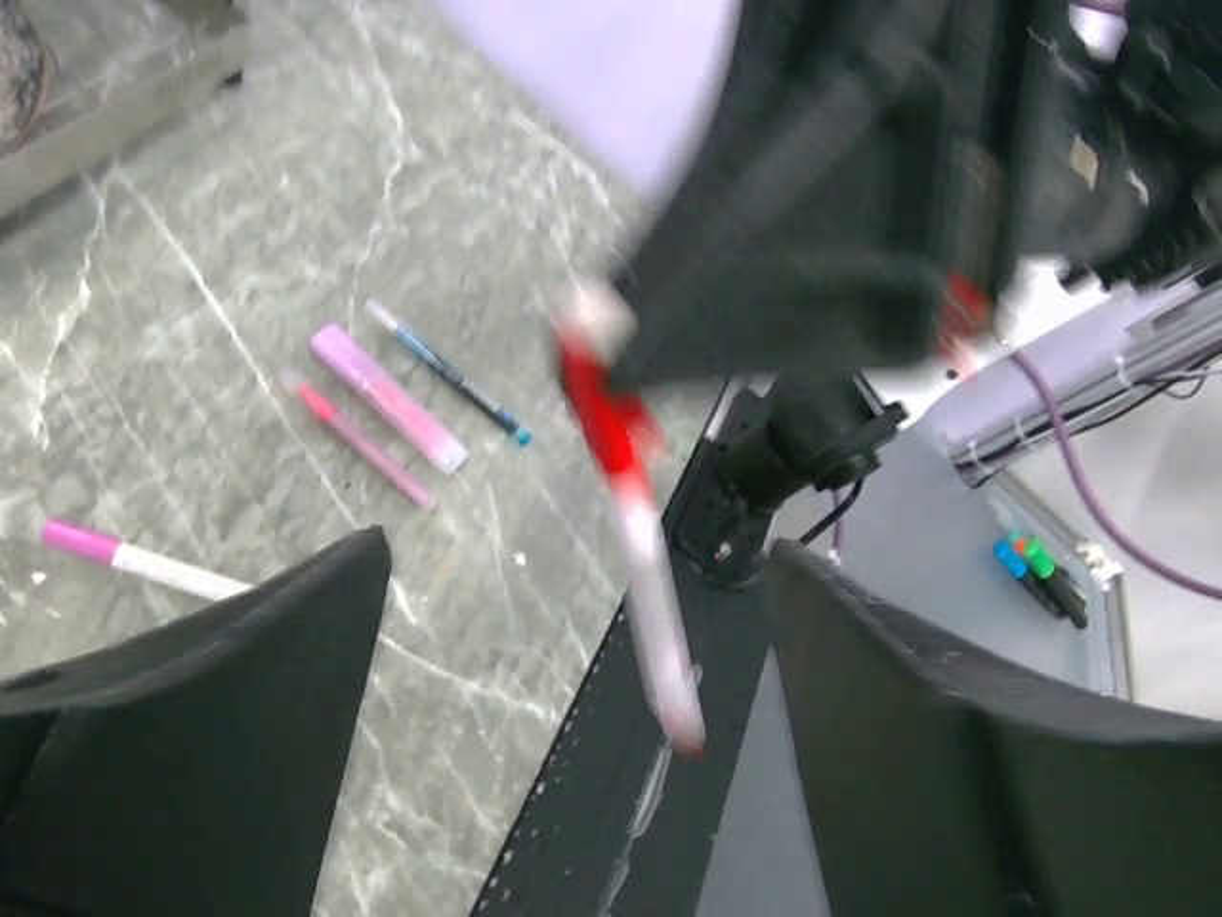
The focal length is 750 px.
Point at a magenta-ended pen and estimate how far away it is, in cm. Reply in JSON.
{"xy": [337, 352], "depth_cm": 45.3}
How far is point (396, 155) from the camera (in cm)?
58.4
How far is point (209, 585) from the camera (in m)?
0.36
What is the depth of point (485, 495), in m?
0.48
